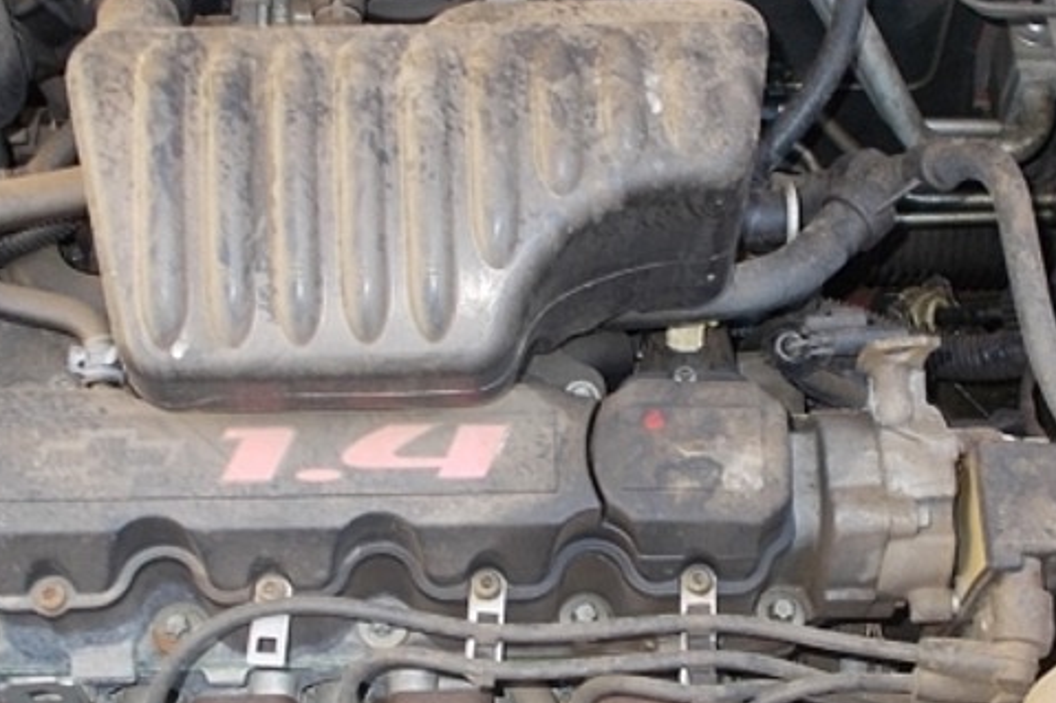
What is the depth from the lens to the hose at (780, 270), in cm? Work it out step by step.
Opposite edges: (681, 323), (917, 150)
Physical span across the view ≈ 13.3 cm
Span in pixels = √((917 − 681)² + (323 − 150)²) = 293 px
Focal length ≈ 2010 px
Depth = focal length × physical span ÷ span in pixels = 2010 × 13.3 ÷ 293 = 91.2 cm
